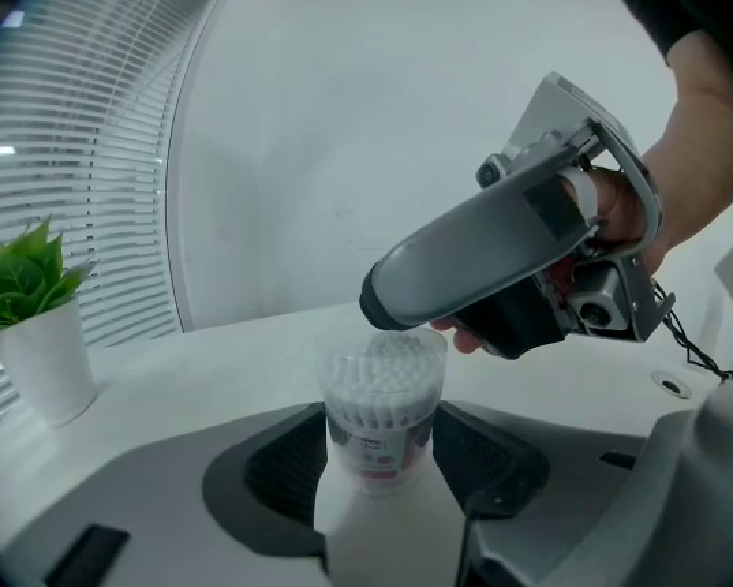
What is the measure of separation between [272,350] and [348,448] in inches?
7.74

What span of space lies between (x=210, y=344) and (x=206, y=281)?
348 mm

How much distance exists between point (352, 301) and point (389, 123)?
0.530m

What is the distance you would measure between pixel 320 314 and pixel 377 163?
0.439 metres

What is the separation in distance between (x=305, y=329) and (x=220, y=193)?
0.513 m

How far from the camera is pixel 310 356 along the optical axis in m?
0.236

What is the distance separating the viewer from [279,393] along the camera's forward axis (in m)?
0.172

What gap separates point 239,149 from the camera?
522 mm

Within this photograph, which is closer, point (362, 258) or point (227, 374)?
point (227, 374)

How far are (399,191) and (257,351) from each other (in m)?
0.497

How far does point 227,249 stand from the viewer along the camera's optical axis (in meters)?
0.550

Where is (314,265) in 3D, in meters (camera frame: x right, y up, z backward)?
(-0.172, 0.093, -0.674)

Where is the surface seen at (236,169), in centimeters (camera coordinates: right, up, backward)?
(-40.1, 37.7, -53.2)

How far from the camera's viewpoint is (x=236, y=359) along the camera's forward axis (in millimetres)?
218

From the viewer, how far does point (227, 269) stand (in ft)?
1.824

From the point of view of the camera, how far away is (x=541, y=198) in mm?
45

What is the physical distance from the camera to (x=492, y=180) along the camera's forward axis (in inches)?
4.15

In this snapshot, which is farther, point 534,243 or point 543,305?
point 543,305

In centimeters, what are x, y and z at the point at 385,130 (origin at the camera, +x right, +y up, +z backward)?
(4.3, 44.7, -48.0)

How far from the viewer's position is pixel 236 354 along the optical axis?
0.753 ft

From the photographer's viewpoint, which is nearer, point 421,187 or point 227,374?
point 227,374

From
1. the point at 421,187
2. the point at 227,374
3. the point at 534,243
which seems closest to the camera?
the point at 534,243

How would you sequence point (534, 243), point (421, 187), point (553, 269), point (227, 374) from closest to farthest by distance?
point (534, 243)
point (553, 269)
point (227, 374)
point (421, 187)
